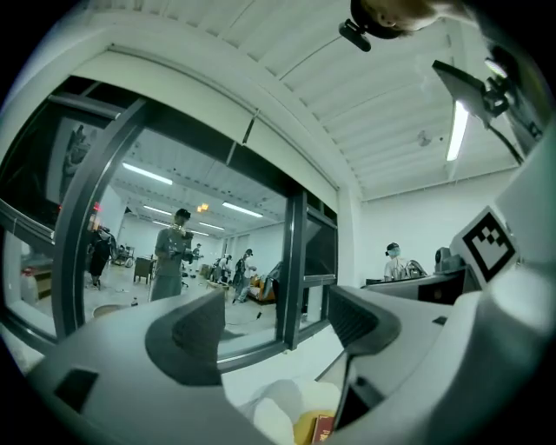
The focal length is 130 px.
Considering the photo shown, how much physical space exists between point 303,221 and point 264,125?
1010 mm

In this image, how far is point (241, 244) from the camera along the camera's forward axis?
5.251 metres

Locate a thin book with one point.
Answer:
(323, 427)

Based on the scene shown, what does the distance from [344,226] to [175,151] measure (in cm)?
309.3

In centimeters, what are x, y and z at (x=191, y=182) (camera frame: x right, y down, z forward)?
(-197.3, -97.1, 263.8)

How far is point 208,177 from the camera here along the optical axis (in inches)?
99.77

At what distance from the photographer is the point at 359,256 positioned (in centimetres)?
176.2

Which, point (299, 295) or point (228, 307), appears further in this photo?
point (228, 307)

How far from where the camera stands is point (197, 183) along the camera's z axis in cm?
272.6

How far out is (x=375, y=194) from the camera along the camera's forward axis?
2241mm

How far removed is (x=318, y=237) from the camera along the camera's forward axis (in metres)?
1.549

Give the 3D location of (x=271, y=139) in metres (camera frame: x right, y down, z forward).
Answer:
(-0.048, -0.792, 1.083)

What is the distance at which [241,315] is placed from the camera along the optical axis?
240.6 centimetres

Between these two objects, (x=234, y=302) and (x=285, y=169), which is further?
(x=234, y=302)

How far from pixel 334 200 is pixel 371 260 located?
56.04 inches

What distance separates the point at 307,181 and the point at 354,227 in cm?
102.1

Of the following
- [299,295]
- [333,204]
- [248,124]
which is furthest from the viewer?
[333,204]

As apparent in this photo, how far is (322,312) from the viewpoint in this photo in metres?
1.640
